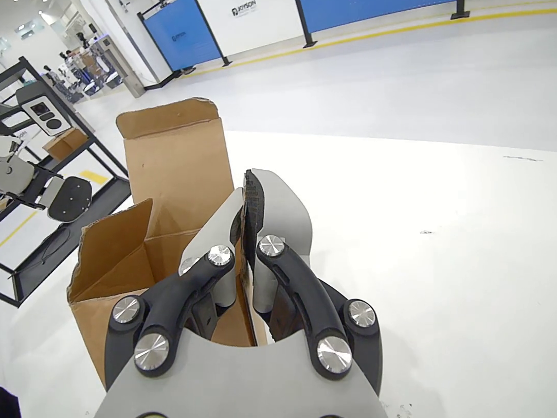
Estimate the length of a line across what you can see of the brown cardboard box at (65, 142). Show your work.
Physical size ≈ 17.6 cm
Opposite edges: (50, 155), (81, 130)
Size in the image = √((81 − 50)² + (155 − 130)²) = 40 px
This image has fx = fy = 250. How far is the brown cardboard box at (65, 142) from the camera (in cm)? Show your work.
Depth = focal length × physical size ÷ size in the image = 250 × 17.6 ÷ 40 = 110.0 cm
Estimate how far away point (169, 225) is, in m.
0.17
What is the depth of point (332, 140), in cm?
41.5
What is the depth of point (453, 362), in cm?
17.3
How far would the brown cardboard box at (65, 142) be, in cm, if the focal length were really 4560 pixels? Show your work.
Depth = focal length × physical size ÷ size in the image = 4560 × 17.6 ÷ 40 = 2006.4 cm
